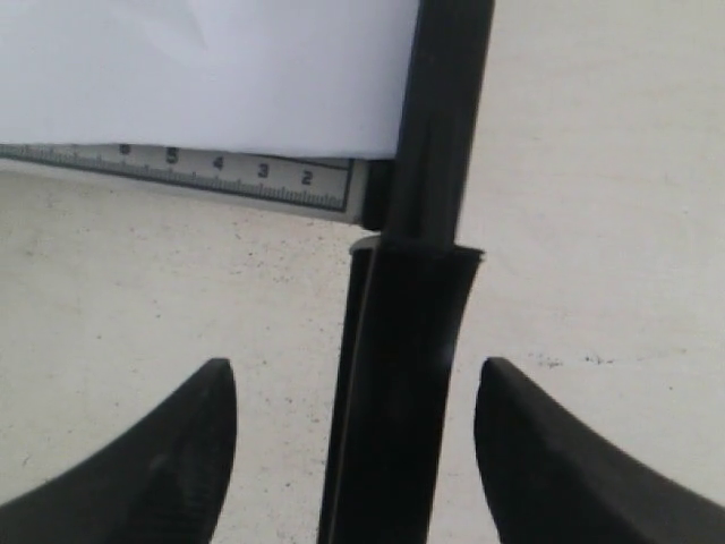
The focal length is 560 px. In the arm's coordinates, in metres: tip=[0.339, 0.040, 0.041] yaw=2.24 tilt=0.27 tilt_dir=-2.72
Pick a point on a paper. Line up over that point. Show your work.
Paper: pixel (298, 78)
Spot straight below the gripper: (357, 395)
Offset right in the picture ≈ -0.013 m
Offset up in the picture ≈ 0.068 m
Picture right, in the arm's axes = (cos(yaw), sin(yaw)) = (cos(2.24), sin(2.24)) = (-0.620, 0.784)
Picture up, in the arm's axes = (-sin(yaw), cos(yaw)) = (-0.784, -0.620)
Move = offset right · picture right + offset up · picture up = -0.013 · (-0.620, 0.784) + 0.068 · (-0.784, -0.620) = (-0.045, -0.052) m
Target = tip + move = (0.339, 0.040) + (-0.045, -0.052) = (0.294, -0.012) m
Distance to move = √((-0.045)² + (-0.052)²) = 0.069 m
Lined up already (within 0.02 m)? 0.069 ≥ 0.02, so no
